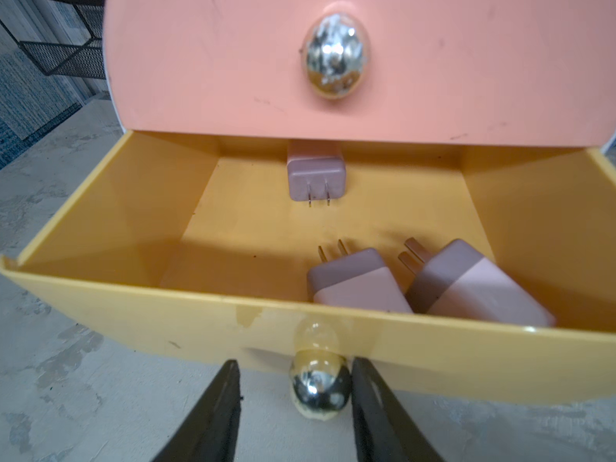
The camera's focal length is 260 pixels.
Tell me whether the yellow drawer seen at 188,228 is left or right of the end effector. The yellow drawer seen at 188,228? left.
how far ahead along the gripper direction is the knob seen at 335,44 About 3.2 cm.
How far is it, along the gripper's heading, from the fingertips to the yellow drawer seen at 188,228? Close to 11.0 cm.
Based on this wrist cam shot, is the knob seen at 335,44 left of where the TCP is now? No
